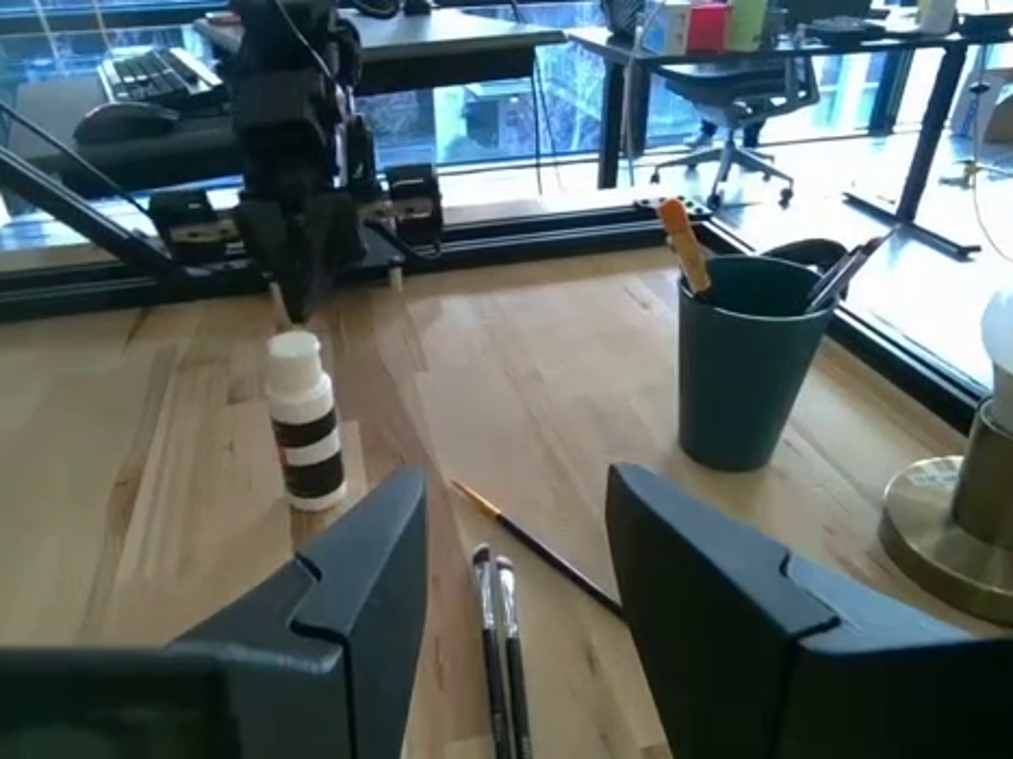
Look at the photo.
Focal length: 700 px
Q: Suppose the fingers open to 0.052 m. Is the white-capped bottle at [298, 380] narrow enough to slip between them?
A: Yep
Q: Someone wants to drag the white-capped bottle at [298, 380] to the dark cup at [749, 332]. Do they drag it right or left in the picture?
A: Right
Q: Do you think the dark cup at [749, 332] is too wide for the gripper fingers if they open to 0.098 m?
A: Nope
